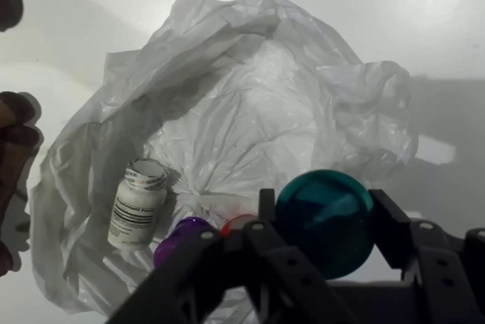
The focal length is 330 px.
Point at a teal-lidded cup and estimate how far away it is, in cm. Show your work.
Location: (326, 215)
Endpoints: (290, 181), (369, 255)
Size in pixels = sqrt((369 - 290)^2 + (255 - 181)^2) = 108 px
Real size ≈ 5.1 cm
Distance = focal length * real size / size in pixels = 330 * 5.1 / 108 = 15.6 cm
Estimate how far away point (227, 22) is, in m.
0.230
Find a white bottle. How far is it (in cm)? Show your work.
Location: (134, 211)
Endpoints: (123, 249), (153, 159)
Size in pixels = sqrt((153 - 123)^2 + (249 - 159)^2) = 95 px
Real size ≈ 9.1 cm
Distance = focal length * real size / size in pixels = 330 * 9.1 / 95 = 31.6 cm
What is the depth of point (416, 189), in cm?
31.6
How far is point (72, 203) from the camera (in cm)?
27.2
